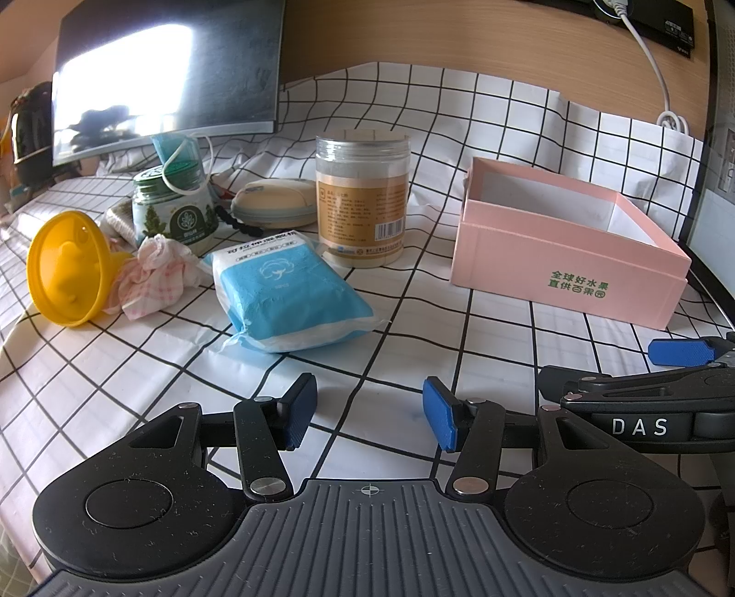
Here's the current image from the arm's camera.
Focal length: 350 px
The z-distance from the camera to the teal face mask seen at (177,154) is 25.0cm.
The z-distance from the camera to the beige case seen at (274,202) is 31.3cm.
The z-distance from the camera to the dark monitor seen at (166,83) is 38.0cm.
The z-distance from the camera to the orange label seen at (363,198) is 24.6cm.
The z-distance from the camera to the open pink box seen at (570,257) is 21.6cm.
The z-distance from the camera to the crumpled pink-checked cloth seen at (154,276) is 21.4cm.
